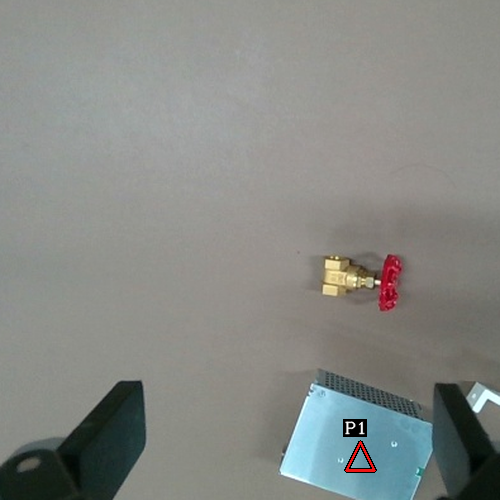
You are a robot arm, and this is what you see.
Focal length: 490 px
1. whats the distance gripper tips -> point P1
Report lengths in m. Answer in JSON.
{"estimate_m": 0.341}
